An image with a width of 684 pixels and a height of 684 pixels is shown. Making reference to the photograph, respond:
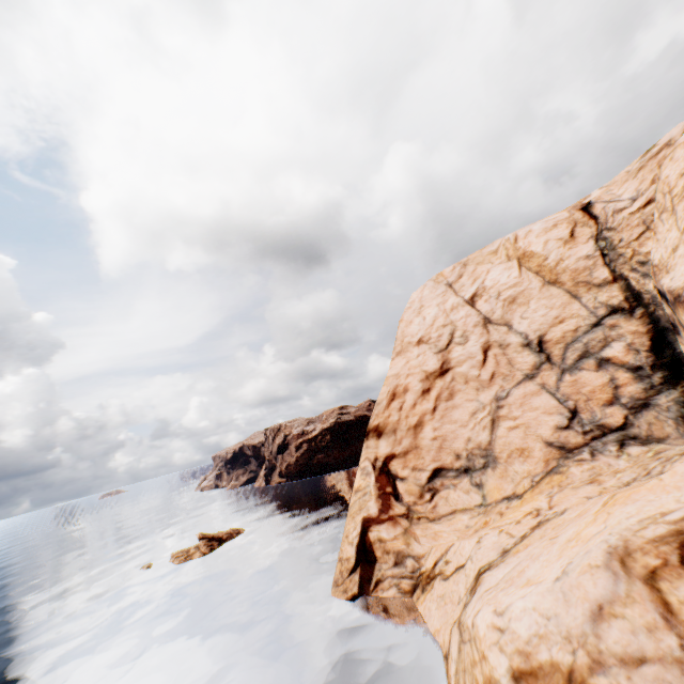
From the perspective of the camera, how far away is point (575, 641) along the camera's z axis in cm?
975

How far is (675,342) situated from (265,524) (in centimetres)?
5369

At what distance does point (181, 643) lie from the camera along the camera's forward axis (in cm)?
2508

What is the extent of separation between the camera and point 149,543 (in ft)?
200

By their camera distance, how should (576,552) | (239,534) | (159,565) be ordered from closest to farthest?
(576,552), (159,565), (239,534)

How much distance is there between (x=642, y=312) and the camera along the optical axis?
2419cm

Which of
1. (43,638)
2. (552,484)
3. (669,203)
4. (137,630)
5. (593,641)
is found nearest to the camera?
(593,641)

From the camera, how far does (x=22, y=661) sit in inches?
1136

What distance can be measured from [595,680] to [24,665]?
41.9 metres

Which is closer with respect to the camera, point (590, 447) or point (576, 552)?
point (576, 552)

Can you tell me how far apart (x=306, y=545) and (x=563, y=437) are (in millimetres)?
29217

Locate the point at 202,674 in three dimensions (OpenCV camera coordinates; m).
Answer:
(-8.54, 20.38, 20.94)

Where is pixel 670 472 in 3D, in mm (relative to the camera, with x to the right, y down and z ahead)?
(12027, 4791, 12516)

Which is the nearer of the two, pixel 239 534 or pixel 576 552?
pixel 576 552

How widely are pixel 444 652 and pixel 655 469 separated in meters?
16.0

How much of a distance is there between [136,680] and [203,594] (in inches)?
427

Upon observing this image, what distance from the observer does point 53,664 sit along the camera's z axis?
27031 millimetres

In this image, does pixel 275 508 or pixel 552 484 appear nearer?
pixel 552 484

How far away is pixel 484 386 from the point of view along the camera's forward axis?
32.8 meters

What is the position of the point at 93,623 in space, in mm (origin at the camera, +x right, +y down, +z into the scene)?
(-23772, 26942, 32719)

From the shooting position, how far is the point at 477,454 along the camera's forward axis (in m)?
30.6

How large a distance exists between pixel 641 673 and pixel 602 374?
859 inches

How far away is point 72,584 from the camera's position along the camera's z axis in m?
48.0
